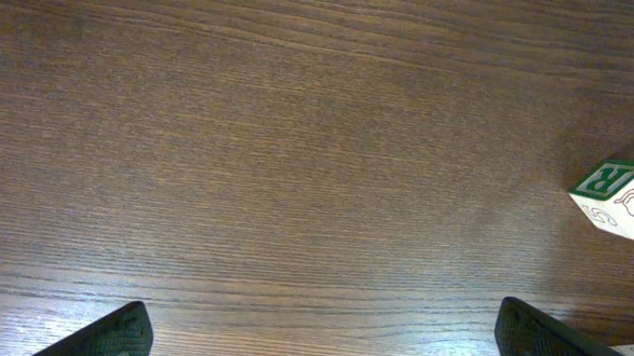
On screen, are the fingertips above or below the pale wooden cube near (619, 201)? below
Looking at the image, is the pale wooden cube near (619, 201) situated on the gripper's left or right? right
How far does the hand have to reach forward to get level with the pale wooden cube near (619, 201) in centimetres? approx. 9.4cm
